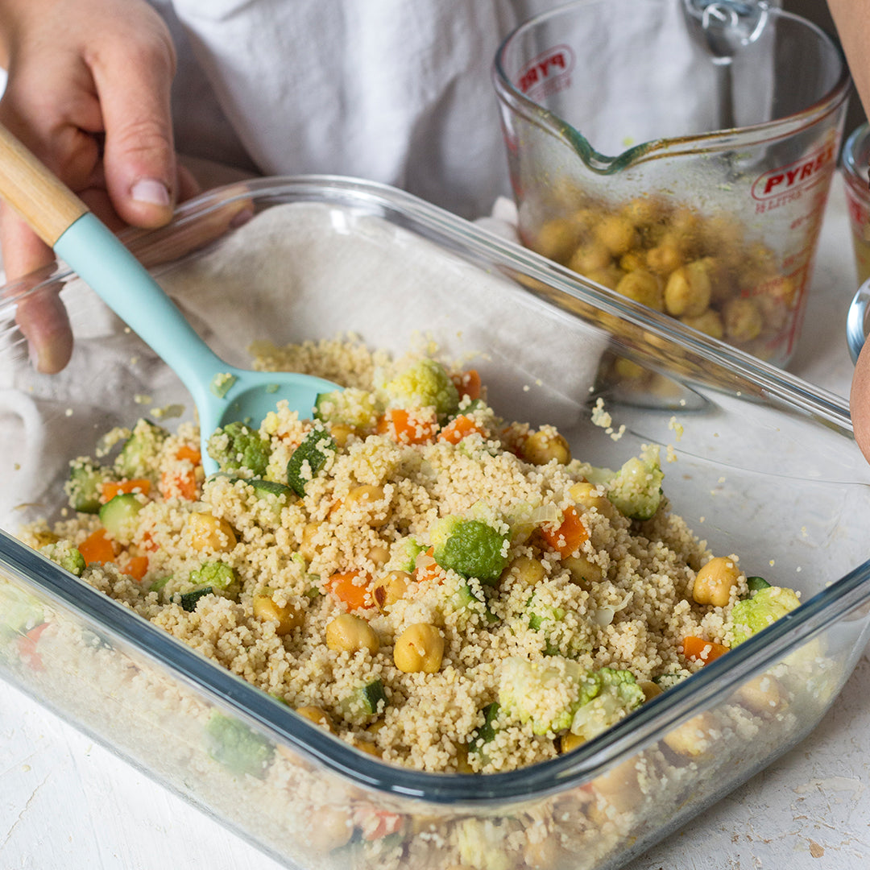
The chickpea at pixel 688,290 vs the cauliflower piece at pixel 544,691, which is nearer the lens?
[1] the cauliflower piece
[2] the chickpea
1
What is the distance between the camera and the spot at pixel 176,246?
[1] 939 millimeters
[2] 2008 millimeters
[3] 440 millimeters
3
What's the distance from my viewpoint to the green vegetable piece at pixel 424,388?
[1] 3346 millimeters
[2] 405 millimeters
[3] 819 millimeters
[4] 1656 millimeters
2
What depth does the camera see the teal spatula head at pixel 180,337 at?
[1] 267 millimeters
[2] 416 millimeters
2
please estimate depth for the spot at pixel 598,519
[1] 368 millimeters
[2] 561 millimeters
[3] 855 millimeters
[4] 1303 millimeters
1
Compute the depth of the spot at pixel 50,39 in camera coordinates.
[1] 94 millimeters
[2] 157 millimeters
[3] 441 millimeters
[4] 263 millimeters
3
